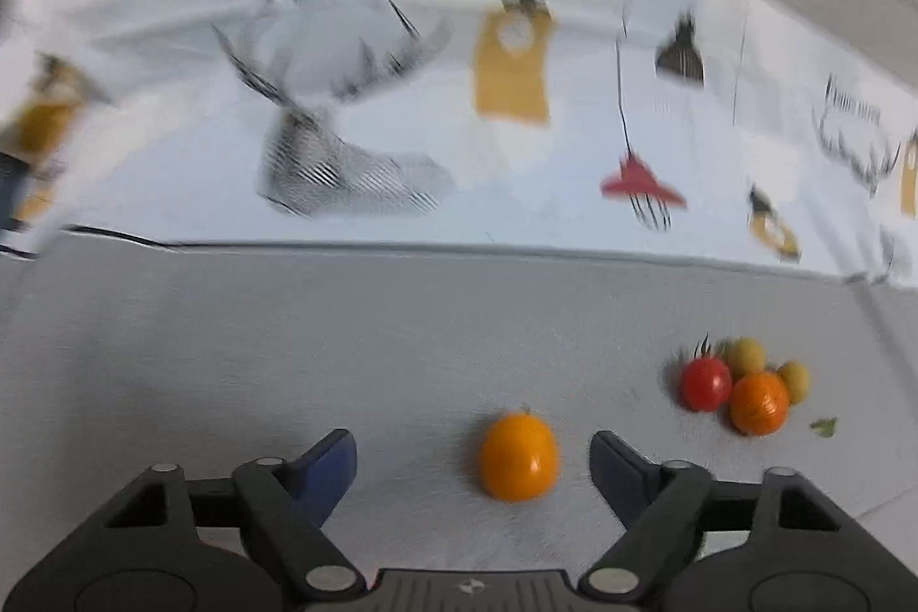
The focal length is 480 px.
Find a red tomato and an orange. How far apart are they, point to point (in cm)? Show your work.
Red tomato: at (705, 387), depth ≈ 24.9 cm
Orange: at (518, 460), depth ≈ 20.1 cm
Offset in the image plane ≈ 11.4 cm
Depth offset = 24.9 − 20.1 = 4.8 cm
Straight-line distance = √(offset in the image plane² + depth offset²) = √(11.4² + 4.8²) = 12.4 cm
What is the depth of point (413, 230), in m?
0.285
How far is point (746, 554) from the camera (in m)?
0.060
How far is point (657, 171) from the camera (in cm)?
36.5
